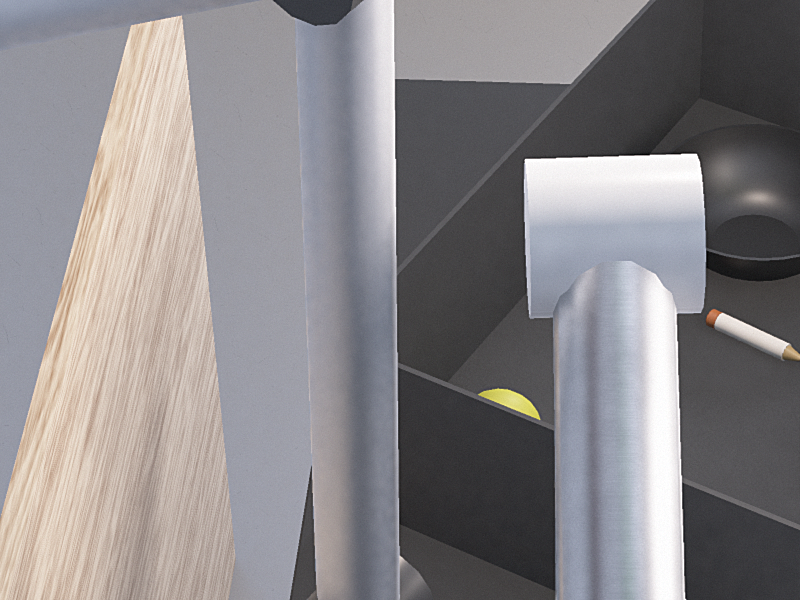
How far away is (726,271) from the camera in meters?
2.521

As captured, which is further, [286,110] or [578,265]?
[286,110]

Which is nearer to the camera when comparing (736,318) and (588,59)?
(736,318)

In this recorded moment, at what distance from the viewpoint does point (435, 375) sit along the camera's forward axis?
2.460 metres

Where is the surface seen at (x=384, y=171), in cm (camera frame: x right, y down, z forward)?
(-0.9, -7.7, 181.3)

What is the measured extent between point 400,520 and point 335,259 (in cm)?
55.6

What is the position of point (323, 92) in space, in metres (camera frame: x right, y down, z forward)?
(-0.045, -0.121, 1.762)

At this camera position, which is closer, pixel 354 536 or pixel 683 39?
pixel 354 536

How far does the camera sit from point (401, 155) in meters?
2.715

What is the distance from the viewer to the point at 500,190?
2446 mm

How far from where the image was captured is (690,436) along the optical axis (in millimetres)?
2428

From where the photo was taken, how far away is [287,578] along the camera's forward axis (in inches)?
127.79

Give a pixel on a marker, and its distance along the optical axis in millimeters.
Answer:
(751, 336), 2495 millimeters

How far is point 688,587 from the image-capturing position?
221.9 centimetres

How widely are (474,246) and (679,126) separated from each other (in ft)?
1.198

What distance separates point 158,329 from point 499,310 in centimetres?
36.0

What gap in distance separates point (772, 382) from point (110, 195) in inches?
22.18

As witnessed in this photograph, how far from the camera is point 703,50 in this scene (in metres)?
2.722
